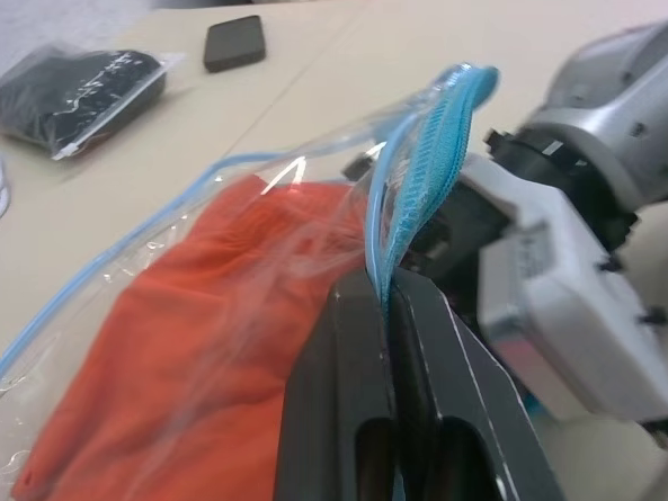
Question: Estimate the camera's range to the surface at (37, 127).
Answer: about 40.0cm

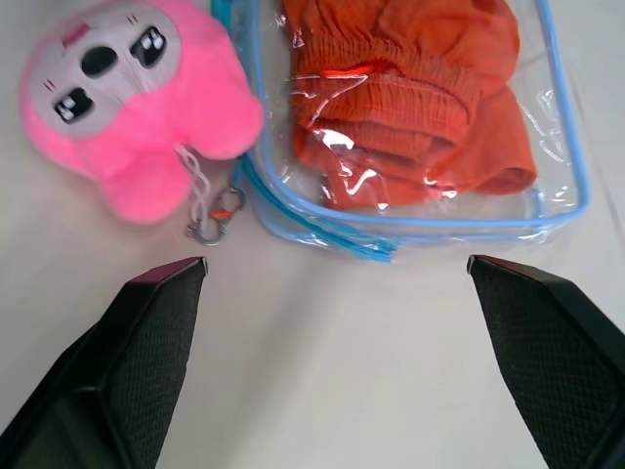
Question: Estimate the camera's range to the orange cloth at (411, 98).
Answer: about 19.3cm

